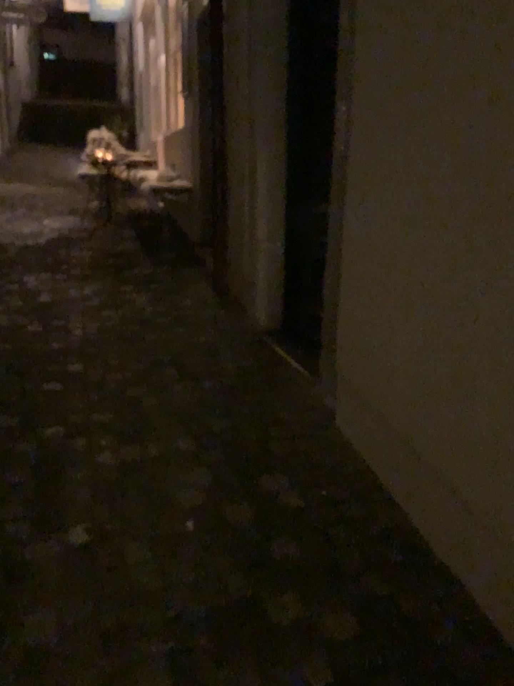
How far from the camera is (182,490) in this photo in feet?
6.85

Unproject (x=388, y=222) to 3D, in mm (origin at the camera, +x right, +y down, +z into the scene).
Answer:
(449, -384, 1967)

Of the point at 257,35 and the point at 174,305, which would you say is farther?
the point at 174,305

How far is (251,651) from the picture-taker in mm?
1473

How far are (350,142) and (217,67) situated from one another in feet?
7.73

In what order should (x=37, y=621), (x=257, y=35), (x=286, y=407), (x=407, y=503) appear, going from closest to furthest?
(x=37, y=621) → (x=407, y=503) → (x=286, y=407) → (x=257, y=35)

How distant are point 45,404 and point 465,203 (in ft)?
6.51

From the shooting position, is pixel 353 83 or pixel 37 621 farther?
pixel 353 83

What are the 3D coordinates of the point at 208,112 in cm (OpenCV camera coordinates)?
(-35, -166, 430)

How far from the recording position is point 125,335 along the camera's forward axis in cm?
349

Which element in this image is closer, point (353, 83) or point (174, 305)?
point (353, 83)

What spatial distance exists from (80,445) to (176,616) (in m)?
0.97

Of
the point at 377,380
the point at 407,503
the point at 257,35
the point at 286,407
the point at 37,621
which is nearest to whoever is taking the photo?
the point at 37,621

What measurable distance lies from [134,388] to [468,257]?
5.89ft

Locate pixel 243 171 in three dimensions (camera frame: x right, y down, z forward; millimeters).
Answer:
(-80, -1066, 3766)

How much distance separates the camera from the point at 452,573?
1.71 m

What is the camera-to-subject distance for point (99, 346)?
3326 millimetres

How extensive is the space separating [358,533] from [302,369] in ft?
4.02

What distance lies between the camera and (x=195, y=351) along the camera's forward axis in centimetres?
330

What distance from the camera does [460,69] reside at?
5.09 ft

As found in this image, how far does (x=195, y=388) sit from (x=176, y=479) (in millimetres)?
753

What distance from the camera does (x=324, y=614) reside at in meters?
1.58

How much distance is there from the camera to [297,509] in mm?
1999
